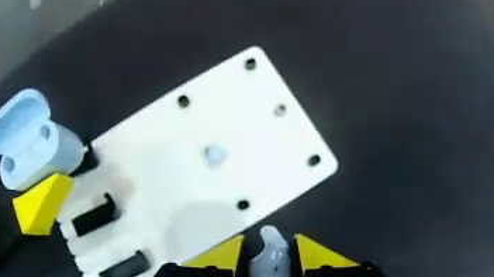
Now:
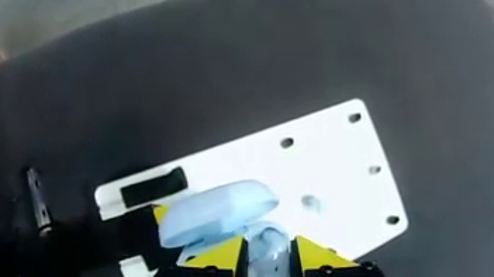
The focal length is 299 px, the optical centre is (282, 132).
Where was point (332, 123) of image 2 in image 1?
[227, 73]
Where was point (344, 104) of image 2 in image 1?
[239, 55]
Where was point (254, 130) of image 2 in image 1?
[156, 97]
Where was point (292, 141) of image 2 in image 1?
[186, 98]
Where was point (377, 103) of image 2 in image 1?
[278, 47]
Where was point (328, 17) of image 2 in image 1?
out of view
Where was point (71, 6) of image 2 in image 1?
hidden
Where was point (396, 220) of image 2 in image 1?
[317, 159]
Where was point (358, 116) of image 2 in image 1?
[252, 61]
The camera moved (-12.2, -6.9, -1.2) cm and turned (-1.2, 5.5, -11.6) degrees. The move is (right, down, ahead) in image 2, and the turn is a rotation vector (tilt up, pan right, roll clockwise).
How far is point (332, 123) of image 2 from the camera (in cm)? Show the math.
Match in image 1: (227, 73)
Lens distortion: small
Without the rotation = (227, 73) rotated by (1.2, -5.5, 11.6) degrees = (211, 52)
Parallax in x = 211 - 332 = -121 px
Pixels from centre = 211 - 282 = -71 px
Depth = (focal length * move right - pixels from centre * move ahead) / parallax = (299 * (-12.2) - (-71) * (-1.2)) / (-121) = (-3647.8 - 85.2) / (-121) = -3733 / (-121) = 30.9 cm
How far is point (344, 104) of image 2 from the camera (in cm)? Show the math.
Match in image 1: (239, 55)
Lens distortion: small
Without the rotation = (239, 55) rotated by (1.2, -5.5, 11.6) degrees = (227, 37)
Parallax in x = 227 - 344 = -117 px
Pixels from centre = 227 - 282 = -55 px
Depth = (focal length * move right - pixels from centre * move ahead) / parallax = (299 * (-12.2) - (-55) * (-1.2)) / (-117) = (-3647.8 - 66) / (-117) = -3713.8 / (-117) = 31.7 cm
